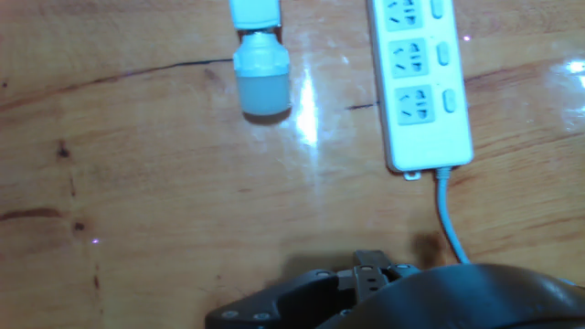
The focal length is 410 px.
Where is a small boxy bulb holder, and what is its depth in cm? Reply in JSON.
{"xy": [260, 56], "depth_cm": 34.7}
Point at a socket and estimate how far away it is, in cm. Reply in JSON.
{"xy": [409, 56], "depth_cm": 36.9}
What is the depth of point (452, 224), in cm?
39.7
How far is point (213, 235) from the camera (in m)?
0.40
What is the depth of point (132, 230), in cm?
39.9
